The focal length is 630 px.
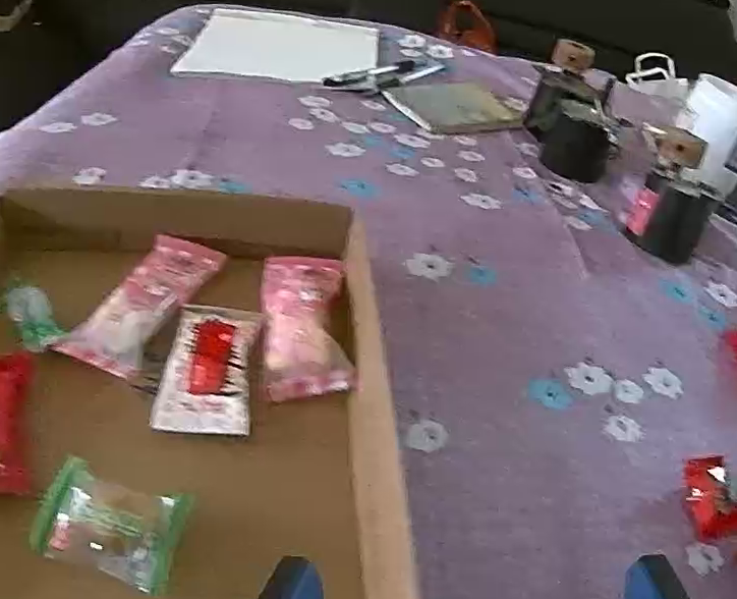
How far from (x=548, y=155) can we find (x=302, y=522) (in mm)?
391

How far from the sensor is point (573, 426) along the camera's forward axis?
11.44 inches

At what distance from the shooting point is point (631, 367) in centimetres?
33.2

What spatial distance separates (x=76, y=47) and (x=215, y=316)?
1.431 meters

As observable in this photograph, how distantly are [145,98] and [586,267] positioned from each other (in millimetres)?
368

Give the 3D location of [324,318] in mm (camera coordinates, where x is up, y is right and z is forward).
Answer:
(-8, -21, 291)

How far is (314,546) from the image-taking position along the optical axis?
218mm

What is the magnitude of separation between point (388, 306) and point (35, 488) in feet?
0.648

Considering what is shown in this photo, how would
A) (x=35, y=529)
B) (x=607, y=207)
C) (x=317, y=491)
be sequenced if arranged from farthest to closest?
(x=607, y=207), (x=317, y=491), (x=35, y=529)

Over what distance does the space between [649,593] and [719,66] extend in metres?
1.771

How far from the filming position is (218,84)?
0.525 m

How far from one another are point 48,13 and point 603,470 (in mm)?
1654

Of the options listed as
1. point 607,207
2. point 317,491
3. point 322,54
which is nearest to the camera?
point 317,491

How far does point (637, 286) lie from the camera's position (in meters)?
0.394

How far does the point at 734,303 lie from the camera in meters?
0.409

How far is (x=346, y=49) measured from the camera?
2.052 ft

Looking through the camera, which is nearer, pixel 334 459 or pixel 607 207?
pixel 334 459

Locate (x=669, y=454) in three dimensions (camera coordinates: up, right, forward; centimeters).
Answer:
(-7.6, 15.2, 28.6)

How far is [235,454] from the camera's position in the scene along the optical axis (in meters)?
0.243

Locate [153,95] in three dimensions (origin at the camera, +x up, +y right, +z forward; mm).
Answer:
(173, -182, 486)

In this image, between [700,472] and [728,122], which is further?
[728,122]

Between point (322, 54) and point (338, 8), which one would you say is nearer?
point (322, 54)

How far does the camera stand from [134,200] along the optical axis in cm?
31.7
